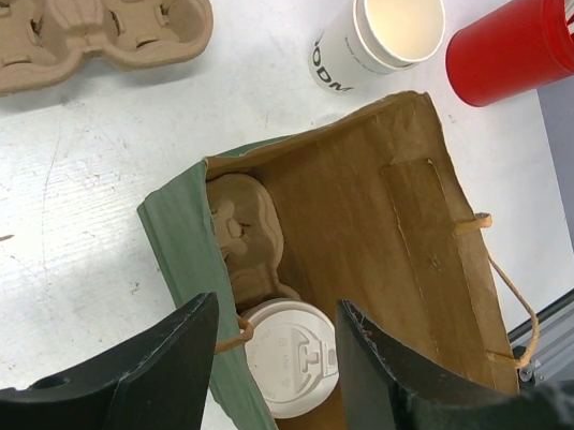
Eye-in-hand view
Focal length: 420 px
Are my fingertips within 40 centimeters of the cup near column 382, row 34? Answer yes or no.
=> Yes
